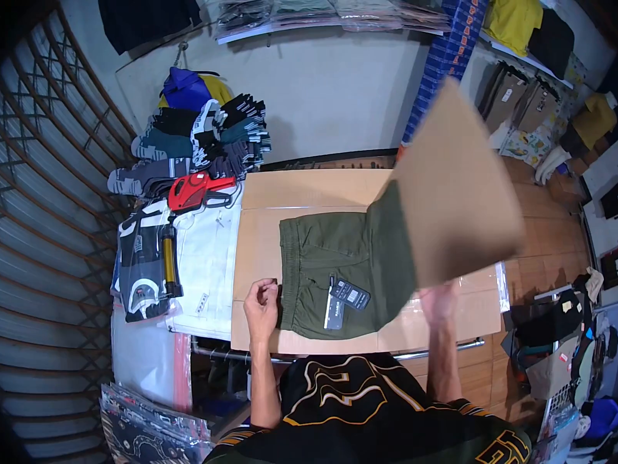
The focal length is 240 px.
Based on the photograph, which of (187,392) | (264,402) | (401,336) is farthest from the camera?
(187,392)

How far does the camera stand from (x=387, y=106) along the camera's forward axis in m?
1.462

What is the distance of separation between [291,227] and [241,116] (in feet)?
1.717

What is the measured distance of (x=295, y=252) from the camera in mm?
579

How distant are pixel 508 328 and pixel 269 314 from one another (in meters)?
1.815

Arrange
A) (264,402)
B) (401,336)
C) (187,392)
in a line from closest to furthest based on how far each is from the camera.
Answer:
(264,402), (401,336), (187,392)

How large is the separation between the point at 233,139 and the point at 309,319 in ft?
2.133

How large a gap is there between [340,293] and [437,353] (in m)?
0.260

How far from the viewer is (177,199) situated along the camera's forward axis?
2.134 ft

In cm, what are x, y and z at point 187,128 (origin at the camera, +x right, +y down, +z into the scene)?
(-48.6, -41.0, 78.8)

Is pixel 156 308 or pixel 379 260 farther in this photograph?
pixel 156 308

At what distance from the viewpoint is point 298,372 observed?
49.0 cm

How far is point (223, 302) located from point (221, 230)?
8.01 inches

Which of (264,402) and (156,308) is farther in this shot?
(156,308)

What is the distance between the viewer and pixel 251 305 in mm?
484

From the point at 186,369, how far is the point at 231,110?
3.098 feet

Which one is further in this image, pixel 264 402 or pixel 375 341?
pixel 375 341

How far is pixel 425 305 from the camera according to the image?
413 mm

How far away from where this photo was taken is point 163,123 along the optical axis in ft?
2.597

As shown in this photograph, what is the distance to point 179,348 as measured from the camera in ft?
1.963

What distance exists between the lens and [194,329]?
55.0cm

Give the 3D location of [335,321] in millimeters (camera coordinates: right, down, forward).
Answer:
(59, 206, 517)

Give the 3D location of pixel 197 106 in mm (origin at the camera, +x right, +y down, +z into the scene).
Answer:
(-580, -643, 996)
